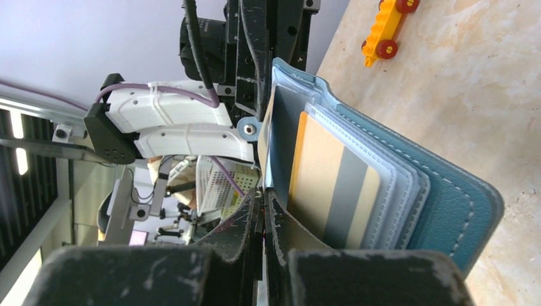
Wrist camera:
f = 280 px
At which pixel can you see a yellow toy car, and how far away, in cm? (386, 26), 39 cm
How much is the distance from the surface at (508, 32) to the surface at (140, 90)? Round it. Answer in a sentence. I'd say 44 cm.
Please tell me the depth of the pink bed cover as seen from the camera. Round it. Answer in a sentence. I can't answer that: there isn't a pink bed cover in the photo.
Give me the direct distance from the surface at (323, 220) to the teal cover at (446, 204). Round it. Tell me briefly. Somewhere around 5 cm.
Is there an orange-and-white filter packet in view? No.
